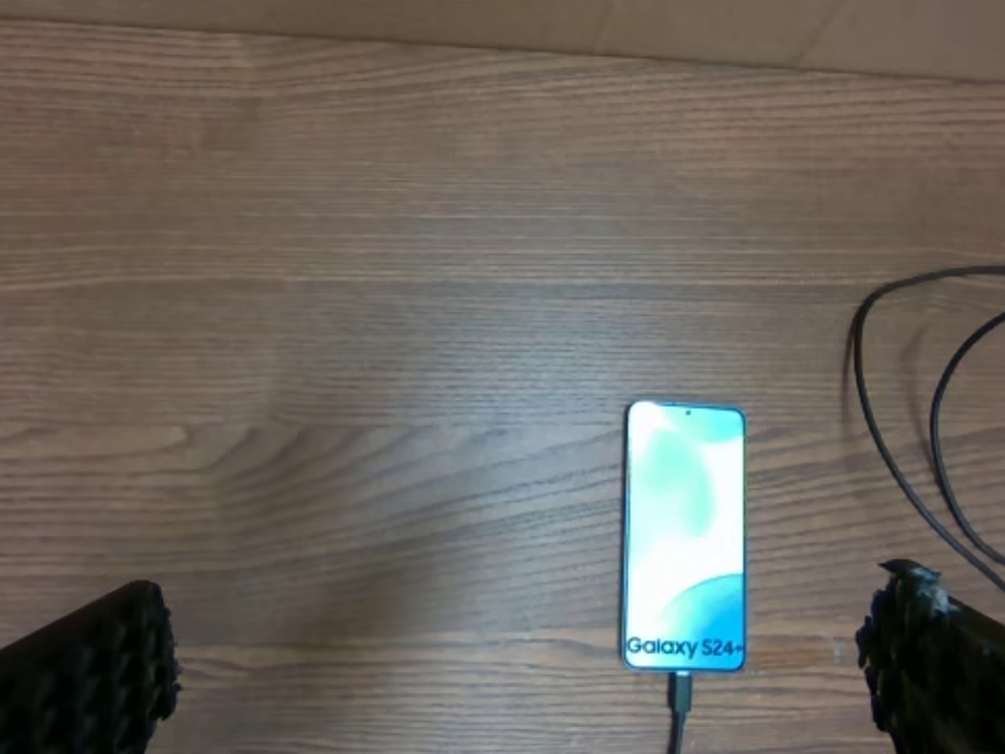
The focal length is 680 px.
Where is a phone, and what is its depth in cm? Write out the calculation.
Pixel: (681, 631)
Opposite edges: (684, 405), (684, 669)
Size in the image = 669 - 405 = 264 px
Real size ≈ 15.6 cm
Depth = focal length · real size / size in the image = 680 · 15.6 / 264 = 40.2 cm
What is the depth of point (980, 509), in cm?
44.4
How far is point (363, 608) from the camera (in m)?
0.390
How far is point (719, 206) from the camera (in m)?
0.457
